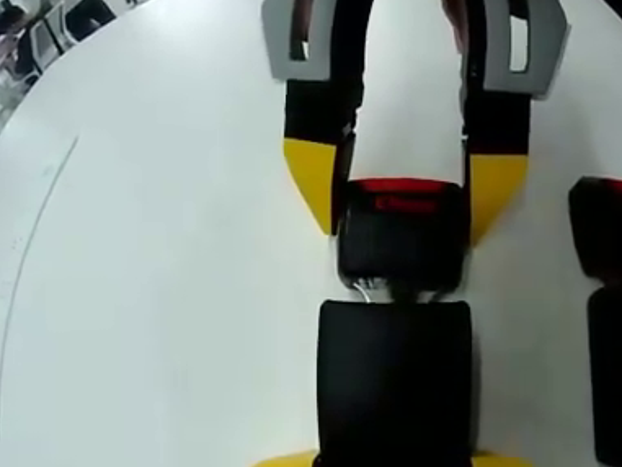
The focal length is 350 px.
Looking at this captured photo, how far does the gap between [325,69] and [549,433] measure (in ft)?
0.514

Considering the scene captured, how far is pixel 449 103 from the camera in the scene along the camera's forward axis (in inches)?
6.87

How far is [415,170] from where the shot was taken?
158 millimetres

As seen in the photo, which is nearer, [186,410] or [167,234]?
[186,410]

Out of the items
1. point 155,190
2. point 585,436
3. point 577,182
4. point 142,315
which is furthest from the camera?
point 155,190

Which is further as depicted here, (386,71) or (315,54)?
(386,71)

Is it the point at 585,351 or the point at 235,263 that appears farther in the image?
the point at 235,263

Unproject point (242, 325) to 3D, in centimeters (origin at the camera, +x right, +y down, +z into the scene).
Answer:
(-3.0, 3.8, 14.4)

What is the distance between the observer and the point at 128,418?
0.454 ft

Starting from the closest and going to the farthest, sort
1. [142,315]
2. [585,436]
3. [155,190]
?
[585,436] → [142,315] → [155,190]

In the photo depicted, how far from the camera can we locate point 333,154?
123 millimetres

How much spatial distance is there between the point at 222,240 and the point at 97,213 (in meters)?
0.118

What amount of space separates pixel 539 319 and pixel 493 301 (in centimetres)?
2.1

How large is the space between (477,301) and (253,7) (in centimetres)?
34.2

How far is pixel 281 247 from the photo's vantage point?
0.513 feet

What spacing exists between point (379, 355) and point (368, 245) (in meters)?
0.043

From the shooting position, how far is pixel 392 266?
0.393 ft

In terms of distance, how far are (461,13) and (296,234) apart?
0.115 m

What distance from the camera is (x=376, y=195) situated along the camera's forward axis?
0.130m

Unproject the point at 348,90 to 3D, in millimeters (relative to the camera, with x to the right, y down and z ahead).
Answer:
(11, -51, 116)

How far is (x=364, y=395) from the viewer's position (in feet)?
0.302

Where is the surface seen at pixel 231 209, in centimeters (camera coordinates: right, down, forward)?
(-4.1, -1.3, 17.4)

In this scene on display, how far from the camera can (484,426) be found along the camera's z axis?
10.0 centimetres
